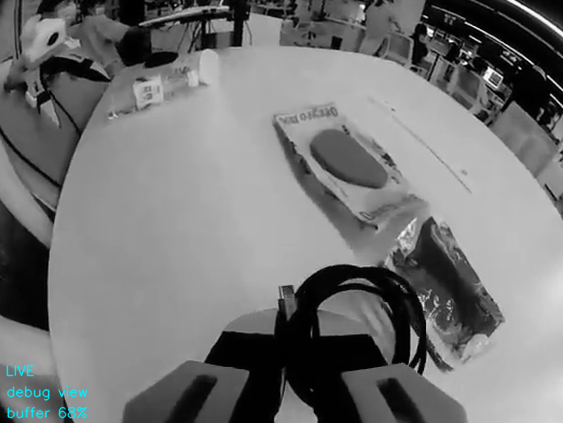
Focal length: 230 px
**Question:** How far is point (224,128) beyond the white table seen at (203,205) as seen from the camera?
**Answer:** by 80 mm

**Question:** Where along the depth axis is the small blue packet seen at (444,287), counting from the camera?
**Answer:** Close to 155 mm.

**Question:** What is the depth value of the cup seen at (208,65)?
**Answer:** It's roughly 343 mm from the lens.

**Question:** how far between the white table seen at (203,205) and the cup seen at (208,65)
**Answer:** Just about 304 mm.

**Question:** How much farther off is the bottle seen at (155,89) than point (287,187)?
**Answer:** by 55 mm

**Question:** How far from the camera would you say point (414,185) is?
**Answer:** Close to 261 mm.

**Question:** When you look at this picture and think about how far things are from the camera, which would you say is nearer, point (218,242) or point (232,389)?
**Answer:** Point (232,389) is nearer.

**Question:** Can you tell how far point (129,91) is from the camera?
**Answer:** I'd say 266 mm.

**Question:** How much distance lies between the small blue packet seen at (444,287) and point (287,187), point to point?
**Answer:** approx 182 mm

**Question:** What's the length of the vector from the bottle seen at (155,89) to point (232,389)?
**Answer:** Just about 390 mm.

